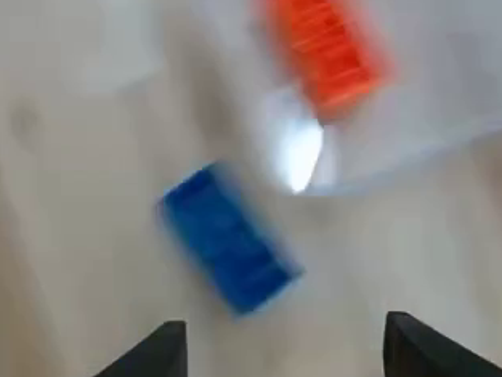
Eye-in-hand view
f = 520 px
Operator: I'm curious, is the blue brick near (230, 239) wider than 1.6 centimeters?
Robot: yep
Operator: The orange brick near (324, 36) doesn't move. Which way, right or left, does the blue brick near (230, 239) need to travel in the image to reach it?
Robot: right
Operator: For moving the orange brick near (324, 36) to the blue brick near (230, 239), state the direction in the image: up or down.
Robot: down
